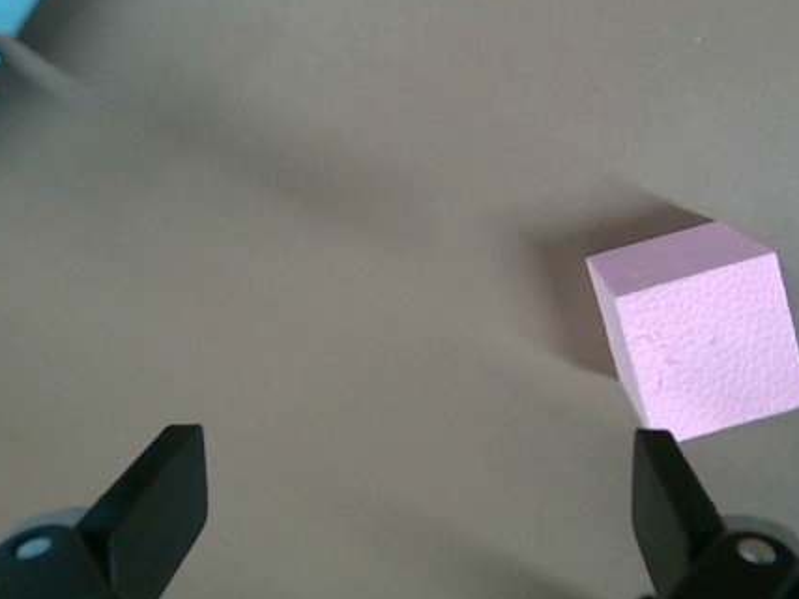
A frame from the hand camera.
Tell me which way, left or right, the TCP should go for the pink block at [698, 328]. right
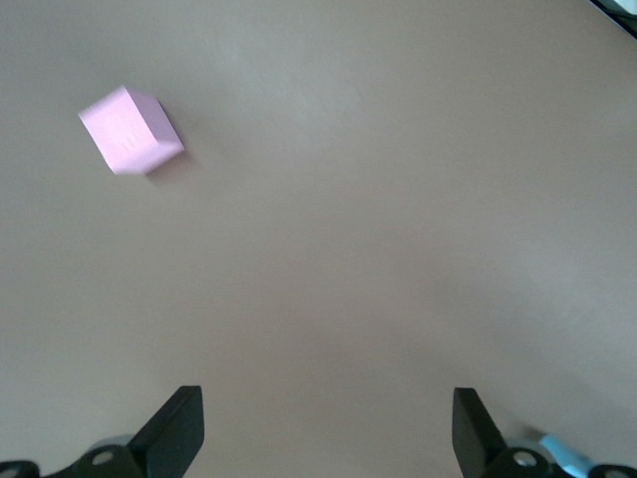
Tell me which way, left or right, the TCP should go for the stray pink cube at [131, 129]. left
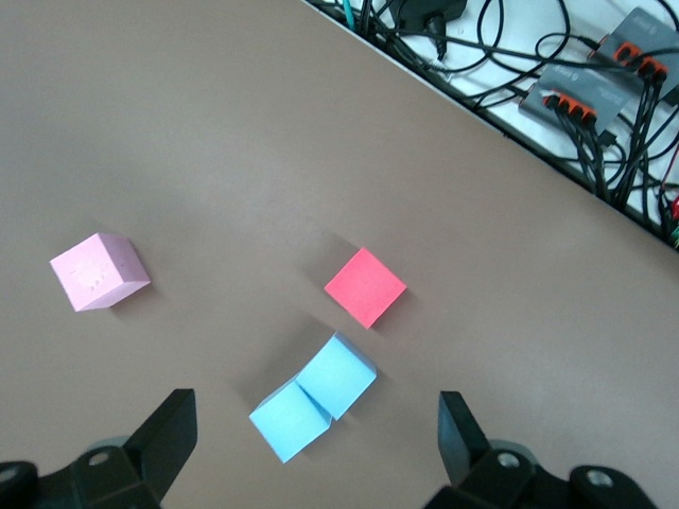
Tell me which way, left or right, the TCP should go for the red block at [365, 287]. right
